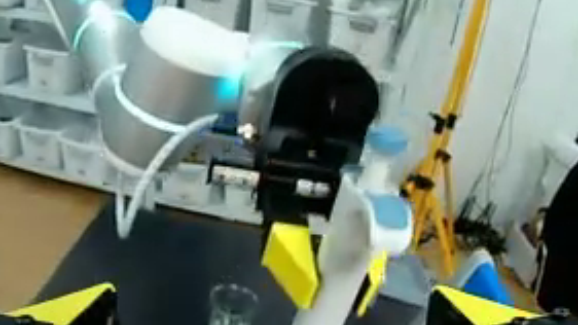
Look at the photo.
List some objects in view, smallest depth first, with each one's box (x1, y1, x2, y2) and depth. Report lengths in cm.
1. white storage bin: [327, 4, 397, 68], 184.2 cm
2. white storage bin: [25, 41, 80, 95], 196.9 cm
3. white storage bin: [16, 109, 64, 171], 203.4 cm
4. white storage bin: [60, 123, 109, 185], 207.3 cm
5. white storage bin: [160, 162, 214, 206], 214.7 cm

